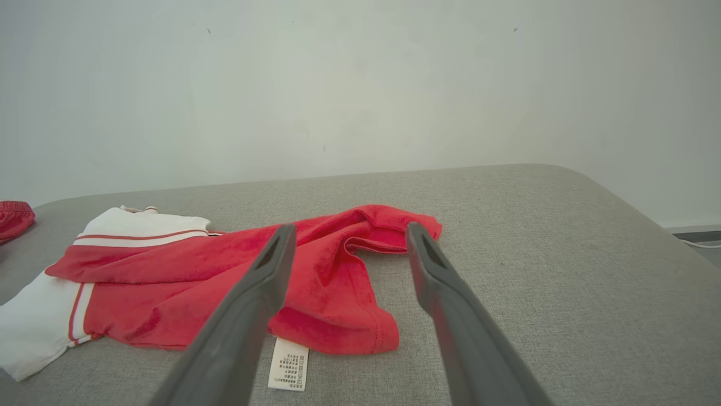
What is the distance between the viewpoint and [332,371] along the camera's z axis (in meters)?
0.196

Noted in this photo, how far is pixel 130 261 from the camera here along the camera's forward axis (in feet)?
0.826

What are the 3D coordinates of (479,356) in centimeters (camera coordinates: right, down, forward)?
(2.6, 3.4, 6.0)

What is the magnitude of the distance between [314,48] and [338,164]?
9.21 inches

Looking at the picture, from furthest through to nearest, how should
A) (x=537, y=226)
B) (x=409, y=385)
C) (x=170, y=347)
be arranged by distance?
(x=537, y=226) > (x=170, y=347) > (x=409, y=385)

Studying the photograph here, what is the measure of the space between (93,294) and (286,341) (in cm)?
20.0

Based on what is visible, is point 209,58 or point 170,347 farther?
point 209,58

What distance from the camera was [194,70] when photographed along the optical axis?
532 millimetres

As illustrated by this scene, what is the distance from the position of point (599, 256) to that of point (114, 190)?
3.091 ft

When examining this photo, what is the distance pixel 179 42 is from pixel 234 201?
14.04 inches

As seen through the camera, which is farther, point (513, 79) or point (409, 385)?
point (513, 79)

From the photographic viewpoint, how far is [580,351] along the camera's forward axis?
19.2 cm

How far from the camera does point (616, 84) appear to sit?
0.506m

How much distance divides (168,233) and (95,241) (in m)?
0.069

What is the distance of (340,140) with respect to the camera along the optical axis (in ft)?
1.941

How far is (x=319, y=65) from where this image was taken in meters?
0.520

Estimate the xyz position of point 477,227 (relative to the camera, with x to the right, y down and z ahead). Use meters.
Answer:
(0.131, 0.027, 0.309)

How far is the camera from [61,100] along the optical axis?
0.566 metres

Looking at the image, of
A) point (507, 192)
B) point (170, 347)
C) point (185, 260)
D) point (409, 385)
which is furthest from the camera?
point (507, 192)

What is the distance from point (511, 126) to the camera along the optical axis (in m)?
0.558

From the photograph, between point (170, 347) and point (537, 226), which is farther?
point (537, 226)

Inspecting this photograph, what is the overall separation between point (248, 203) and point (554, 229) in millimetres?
385

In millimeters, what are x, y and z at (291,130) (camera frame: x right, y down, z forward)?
(-144, -155, 584)
